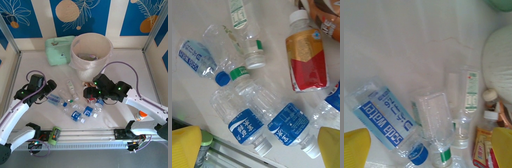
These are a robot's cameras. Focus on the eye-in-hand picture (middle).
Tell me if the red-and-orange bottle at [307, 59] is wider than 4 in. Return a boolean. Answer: false
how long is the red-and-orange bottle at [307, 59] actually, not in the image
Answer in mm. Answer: 133 mm
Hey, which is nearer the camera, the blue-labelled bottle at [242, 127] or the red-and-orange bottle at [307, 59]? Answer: the red-and-orange bottle
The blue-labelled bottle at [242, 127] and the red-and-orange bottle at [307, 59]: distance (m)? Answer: 0.165 m
